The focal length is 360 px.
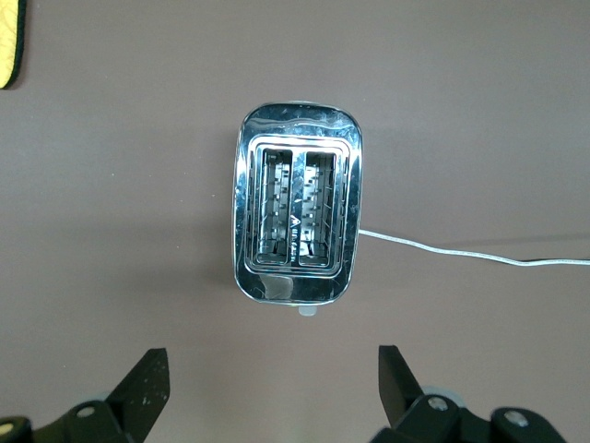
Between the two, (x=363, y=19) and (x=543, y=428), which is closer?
(x=543, y=428)

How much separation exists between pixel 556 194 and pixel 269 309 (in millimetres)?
540

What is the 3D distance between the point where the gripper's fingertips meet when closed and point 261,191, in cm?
29.5

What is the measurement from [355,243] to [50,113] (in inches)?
21.38

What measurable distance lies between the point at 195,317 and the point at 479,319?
1.680 ft

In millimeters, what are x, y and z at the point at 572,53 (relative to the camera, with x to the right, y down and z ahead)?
(456, -279, 586)

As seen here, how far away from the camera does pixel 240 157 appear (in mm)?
430

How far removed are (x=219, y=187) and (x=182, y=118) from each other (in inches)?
5.07

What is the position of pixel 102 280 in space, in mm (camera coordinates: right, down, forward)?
(-342, 100, 623)

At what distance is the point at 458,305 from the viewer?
63.8 centimetres

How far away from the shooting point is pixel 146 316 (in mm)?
634

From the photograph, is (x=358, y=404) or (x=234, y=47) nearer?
(x=234, y=47)

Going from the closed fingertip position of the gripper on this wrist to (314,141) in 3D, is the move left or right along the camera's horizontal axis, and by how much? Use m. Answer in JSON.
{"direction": "right", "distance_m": 0.032}

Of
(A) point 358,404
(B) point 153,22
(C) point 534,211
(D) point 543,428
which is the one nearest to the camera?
(D) point 543,428

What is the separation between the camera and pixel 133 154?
596mm

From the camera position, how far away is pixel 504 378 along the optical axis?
0.657 meters

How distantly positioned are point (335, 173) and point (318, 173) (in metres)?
0.040

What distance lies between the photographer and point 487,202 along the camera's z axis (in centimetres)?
61.5

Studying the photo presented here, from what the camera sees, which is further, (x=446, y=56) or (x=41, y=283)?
(x=41, y=283)

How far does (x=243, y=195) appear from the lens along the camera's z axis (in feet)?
1.418

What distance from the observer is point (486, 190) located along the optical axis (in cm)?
61.2

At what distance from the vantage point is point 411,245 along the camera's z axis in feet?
2.045

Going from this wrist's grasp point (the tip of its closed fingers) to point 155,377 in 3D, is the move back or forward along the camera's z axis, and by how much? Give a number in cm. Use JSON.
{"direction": "back", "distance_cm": 2.6}

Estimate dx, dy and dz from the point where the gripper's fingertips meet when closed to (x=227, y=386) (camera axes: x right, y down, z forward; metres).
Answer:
(-0.118, 0.241, 0.490)

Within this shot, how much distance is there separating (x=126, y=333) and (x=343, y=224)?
45.8 cm

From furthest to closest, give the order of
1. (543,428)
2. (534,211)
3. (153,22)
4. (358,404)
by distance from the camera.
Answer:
1. (358,404)
2. (534,211)
3. (153,22)
4. (543,428)

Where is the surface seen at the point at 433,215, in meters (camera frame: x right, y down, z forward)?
(0.237, -0.013, 0.617)
